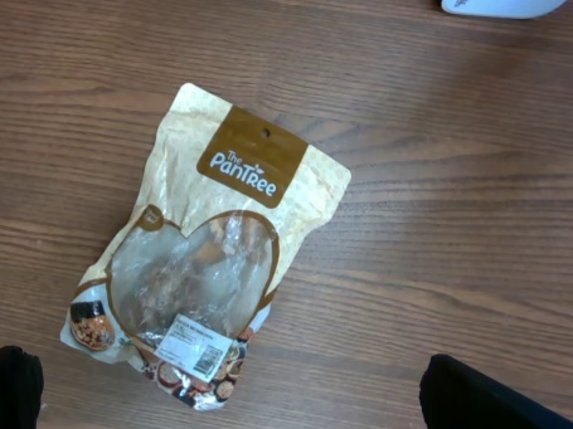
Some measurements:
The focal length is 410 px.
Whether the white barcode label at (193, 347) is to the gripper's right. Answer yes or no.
No.
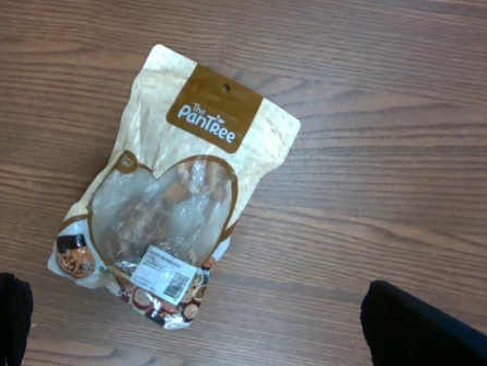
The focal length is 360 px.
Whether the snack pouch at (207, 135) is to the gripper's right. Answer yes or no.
Yes.
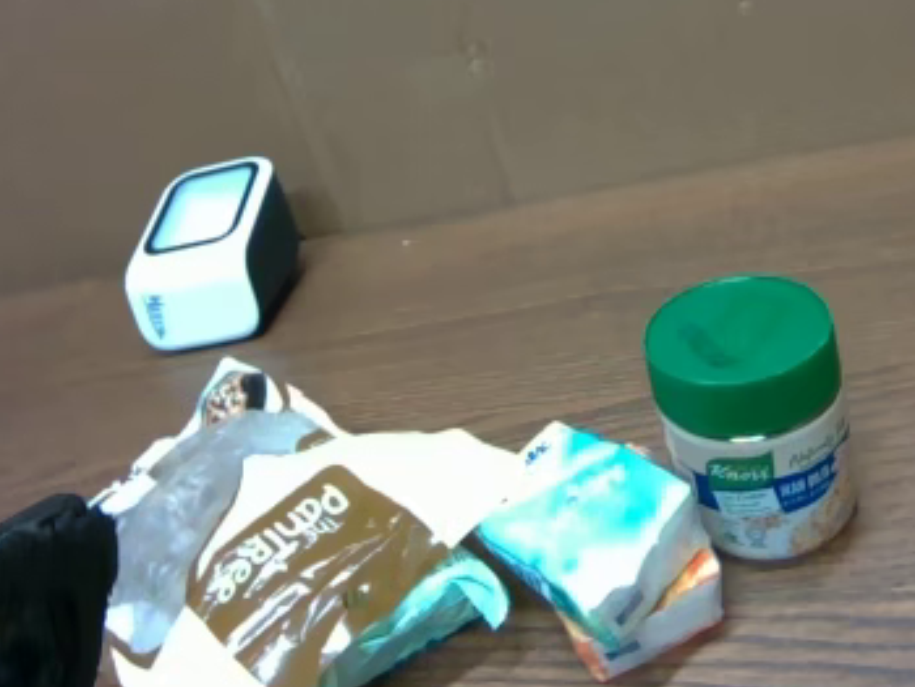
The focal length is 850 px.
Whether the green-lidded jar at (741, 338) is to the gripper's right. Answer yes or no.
Yes.
